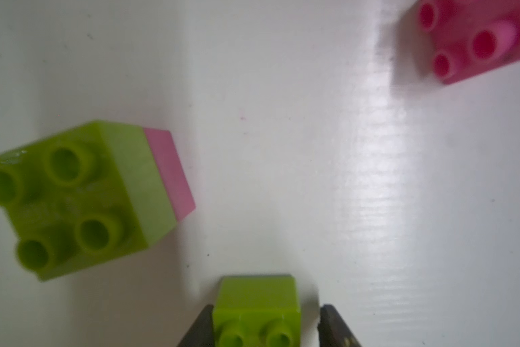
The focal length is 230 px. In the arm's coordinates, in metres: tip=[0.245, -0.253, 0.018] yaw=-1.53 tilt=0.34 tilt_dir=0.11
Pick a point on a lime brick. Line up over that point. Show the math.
Lime brick: pixel (258, 336)
Going straight down, the gripper lands at: (269, 316)
Error right in the image ≈ -0.004 m
Error up in the image ≈ 0.003 m
Image right, in the arm's axes = (cos(yaw), sin(yaw)) = (cos(-1.53), sin(-1.53)) = (0.041, -0.999)
Image up, in the arm's axes = (-sin(yaw), cos(yaw)) = (0.999, 0.041)
Move = error right × image right + error up × image up = -0.004 × (0.041, -0.999) + 0.003 × (0.999, 0.041) = (0.003, 0.004) m
New position = tip + move = (0.245, -0.253) + (0.003, 0.004) = (0.248, -0.249) m
Distance to move = √(0.003² + 0.004²) = 0.005 m
Lined up before moving (within 0.02 m)? 0.005 < 0.02, so yes
